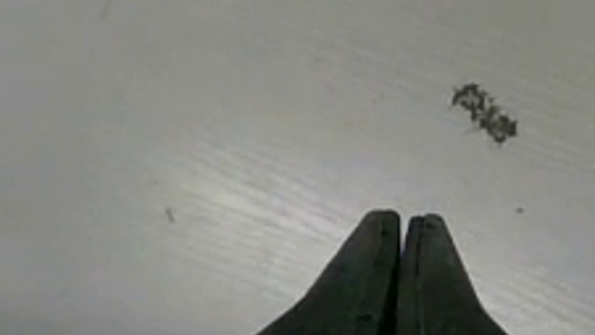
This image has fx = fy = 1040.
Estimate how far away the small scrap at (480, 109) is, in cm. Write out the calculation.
Real size ≈ 2.8 cm
Edges: (458, 87), (510, 139)
Size in pixels = √((510 - 458)² + (139 - 87)²) = 74 px
Depth = focal length × real size / size in pixels = 1040 × 2.8 / 74 = 39.4 cm
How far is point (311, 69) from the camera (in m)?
0.409
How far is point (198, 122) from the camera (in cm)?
41.5
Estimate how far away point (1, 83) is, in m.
0.443
